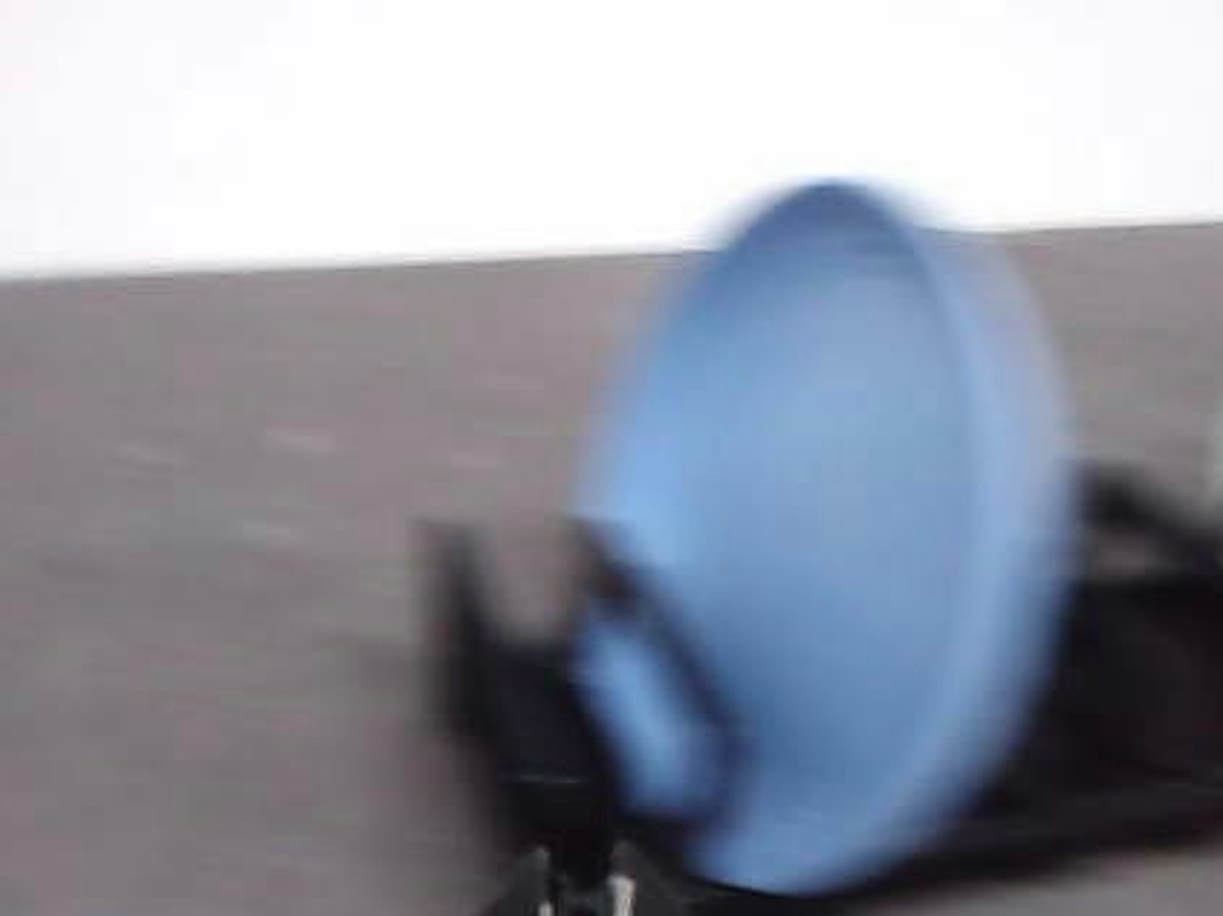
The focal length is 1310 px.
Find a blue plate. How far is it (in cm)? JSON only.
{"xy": [828, 475], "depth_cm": 38.7}
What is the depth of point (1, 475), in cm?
56.5
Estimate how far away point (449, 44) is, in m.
0.705
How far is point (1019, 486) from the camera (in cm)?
29.5
